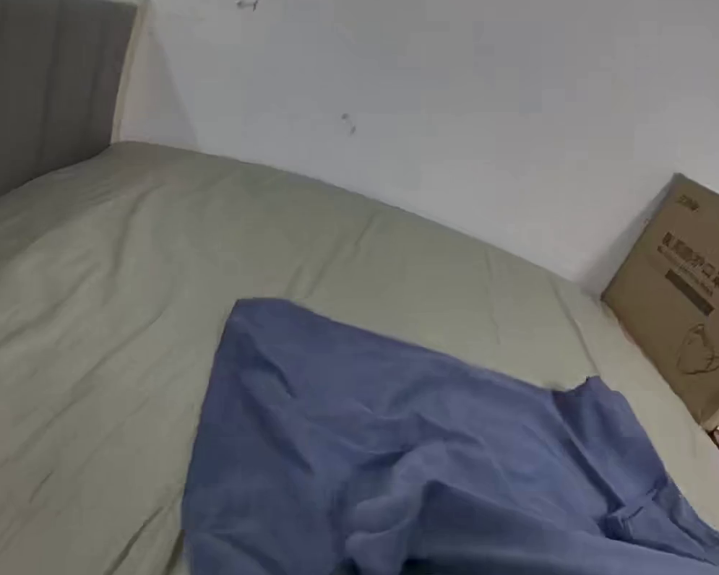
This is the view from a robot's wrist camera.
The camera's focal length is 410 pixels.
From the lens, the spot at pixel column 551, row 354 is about 632 millimeters away.
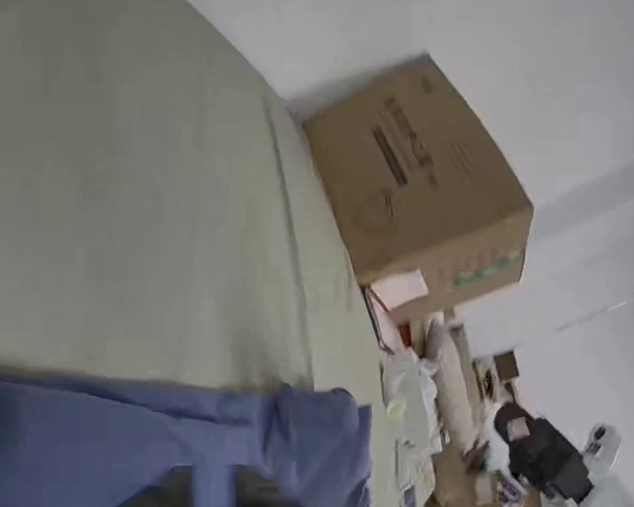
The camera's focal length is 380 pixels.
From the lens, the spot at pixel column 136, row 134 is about 327 millimeters away.
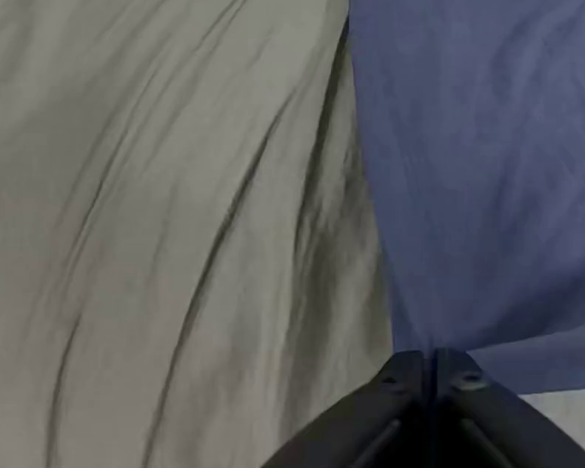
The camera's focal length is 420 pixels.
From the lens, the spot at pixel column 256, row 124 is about 234 millimeters away.
